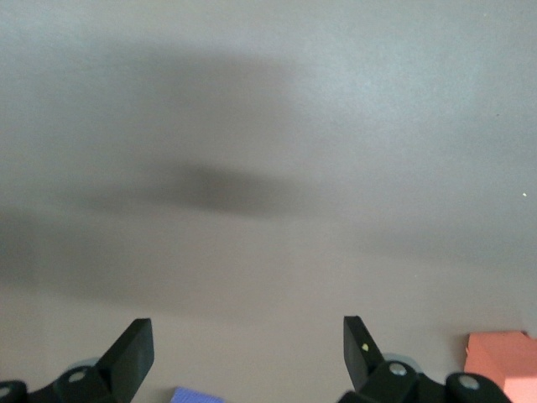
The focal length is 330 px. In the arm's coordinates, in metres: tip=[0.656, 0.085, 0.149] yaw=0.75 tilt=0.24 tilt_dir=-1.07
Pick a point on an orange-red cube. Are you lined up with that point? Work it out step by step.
Orange-red cube: pixel (502, 356)
Where the gripper would land: (266, 211)
Error right in the image ≈ 0.231 m
Error up in the image ≈ -0.140 m
Image right, in the arm's axes = (cos(yaw), sin(yaw)) = (cos(0.75), sin(0.75)) = (0.732, 0.682)
Image up, in the arm's axes = (-sin(yaw), cos(yaw)) = (-0.682, 0.732)
Move = error right × image right + error up × image up = 0.231 × (0.732, 0.682) + (-0.140) × (-0.682, 0.732) = (0.265, 0.055) m
New position = tip + move = (0.656, 0.085) + (0.265, 0.055) = (0.921, 0.140) m
Length of the move = √(0.265² + 0.055²) = 0.271 m
Lined up (within 0.02 m)? 0.271 ≥ 0.02, so no
